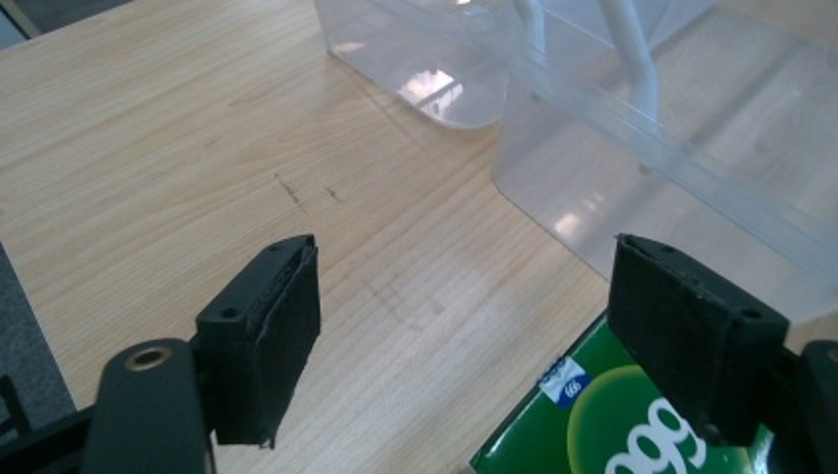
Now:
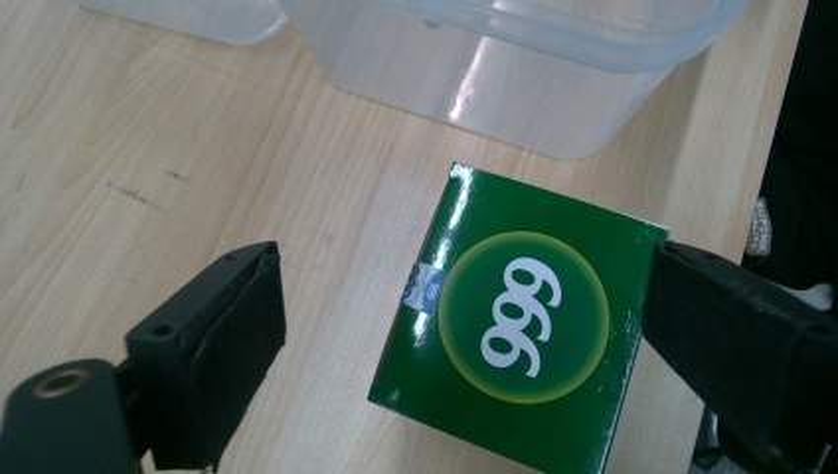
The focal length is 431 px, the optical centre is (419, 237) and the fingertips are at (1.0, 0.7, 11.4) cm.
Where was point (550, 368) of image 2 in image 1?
out of view
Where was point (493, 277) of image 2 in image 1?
[637, 404]
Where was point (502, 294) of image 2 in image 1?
[641, 426]
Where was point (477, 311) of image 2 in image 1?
[612, 430]
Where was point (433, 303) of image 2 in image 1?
[569, 401]
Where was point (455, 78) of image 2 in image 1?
[613, 224]
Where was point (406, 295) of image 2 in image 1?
[543, 381]
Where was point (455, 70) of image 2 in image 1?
[618, 215]
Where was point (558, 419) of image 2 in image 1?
out of view
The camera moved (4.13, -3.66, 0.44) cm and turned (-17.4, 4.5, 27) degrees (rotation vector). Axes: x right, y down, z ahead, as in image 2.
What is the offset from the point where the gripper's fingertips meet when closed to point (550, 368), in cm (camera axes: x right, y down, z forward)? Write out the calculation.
Same point in image 1: out of view, so can't triangulate
Depth ~ 13.5 cm
Right of the camera = (x - centre x) * depth / focal length = (550 - 419) * 13.5 / 431 = 4.1 cm
Down from the camera = (y - centre y) * depth / focal length = (368 - 237) * 13.5 / 431 = 4.1 cm
Offset = (right, down, depth) - fingertips = (4.1, 4.1, 13.5) - (1.0, 0.7, 11.4) = (3.1, 3.4, 2.1) cm
Between the fingers? no
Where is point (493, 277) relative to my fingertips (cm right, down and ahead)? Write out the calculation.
Same point in image 1: (637, 404)
Lens distortion: small
With the camera's turn undone = (637, 404) rotated by (17.4, -4.5, -27) degrees = (609, 167)
Disparity in x = 609 - 493 = 116 px
Pixels from centre = 609 - 419 = 190 px
Depth = (focal length * move right - pixels from centre * move ahead) / disparity = (431 * 4.13 - 190 * 0.44) / 116 = (1780.03 - 83.6) / 116 = 1696.43 / 116 = 14.6 cm
Right of the camera = (x - centre x) * depth / focal length = (493 - 419) * 14.6 / 431 = 2.5 cm
Down from the camera = (y - centre y) * depth / focal length = (277 - 237) * 14.6 / 431 = 1.4 cm
Offset = (right, down, depth) - fingertips = (2.5, 1.4, 14.6) - (1.0, 0.7, 11.4) = (1.5, 0.7, 3.2) cm
Between the fingers? no
